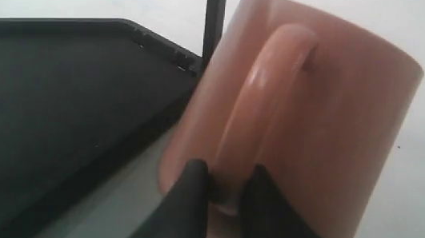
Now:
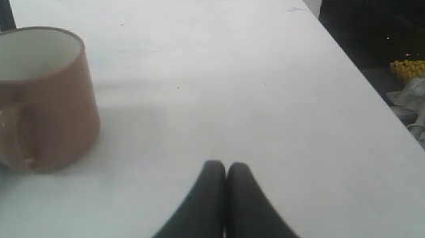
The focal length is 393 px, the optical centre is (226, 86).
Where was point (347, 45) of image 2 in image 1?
out of view
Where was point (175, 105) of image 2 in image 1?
[393, 175]
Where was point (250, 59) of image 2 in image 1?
out of view
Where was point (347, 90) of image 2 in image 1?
out of view
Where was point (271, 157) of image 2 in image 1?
out of view
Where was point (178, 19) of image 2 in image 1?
[393, 38]
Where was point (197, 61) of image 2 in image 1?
[422, 110]
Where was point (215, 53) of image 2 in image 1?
out of view
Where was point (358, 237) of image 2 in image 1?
out of view
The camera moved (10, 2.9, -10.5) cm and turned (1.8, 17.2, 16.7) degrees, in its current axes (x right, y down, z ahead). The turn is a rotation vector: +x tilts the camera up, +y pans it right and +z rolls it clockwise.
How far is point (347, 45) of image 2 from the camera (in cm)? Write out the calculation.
Same point in image 1: out of view, so can't triangulate
Depth by eye: about 219.0 cm
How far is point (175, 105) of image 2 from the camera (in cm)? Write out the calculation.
Same point in image 1: (393, 175)
Lens distortion: small
With the camera's turn undone = (393, 175) rotated by (-1.8, -17.2, -16.7) degrees = (286, 148)
Shift in x = 286 - 175 = 111 px
Pixels from centre = 286 - 226 = 60 px
Depth = (focal length * move right - pixels from centre * move ahead) / shift = (393 * 10 - 60 * (-10.5)) / 111 = (3930 - (-630)) / 111 = 4560 / 111 = 41.1 cm
